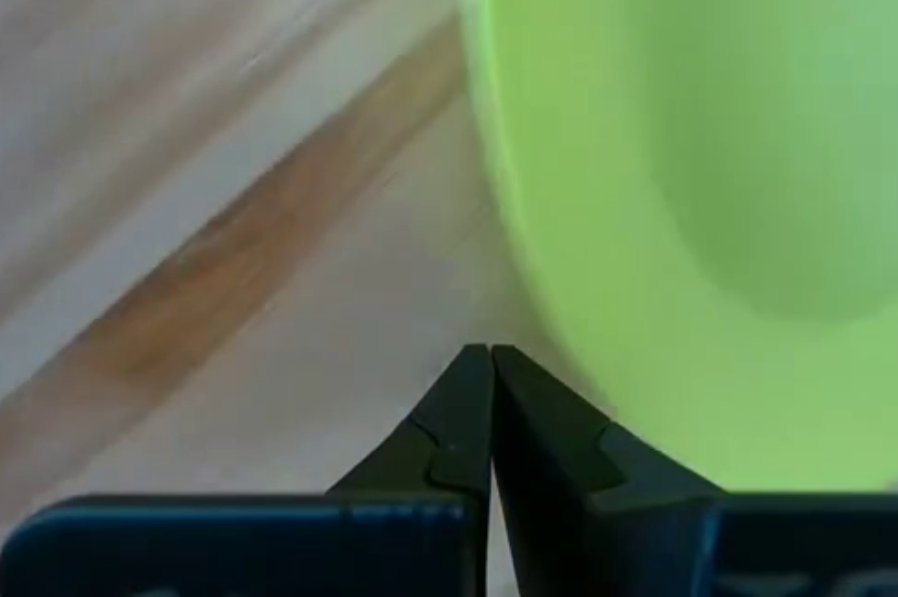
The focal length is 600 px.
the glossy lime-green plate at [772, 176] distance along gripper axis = 1.3 in
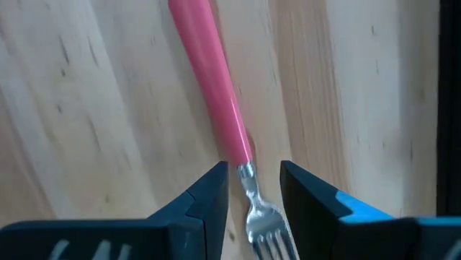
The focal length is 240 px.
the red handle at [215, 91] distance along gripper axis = 1.2 in
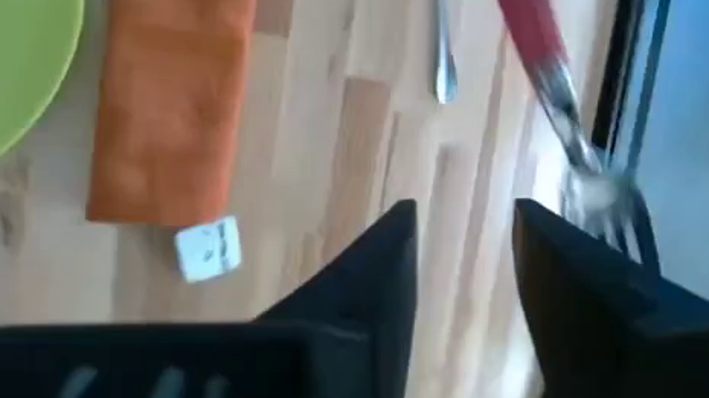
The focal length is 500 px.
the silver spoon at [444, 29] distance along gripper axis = 11.9 in
